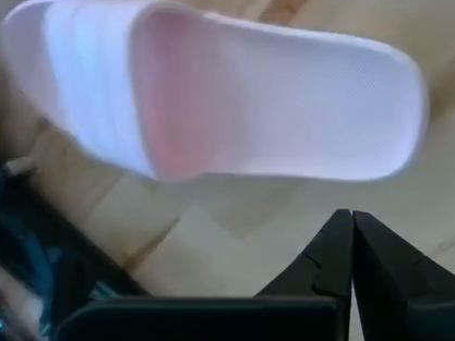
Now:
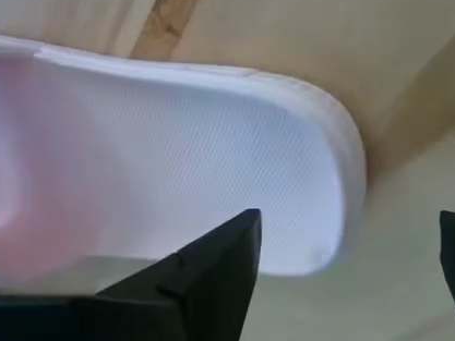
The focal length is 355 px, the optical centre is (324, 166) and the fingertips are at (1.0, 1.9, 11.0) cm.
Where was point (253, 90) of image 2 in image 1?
[365, 44]
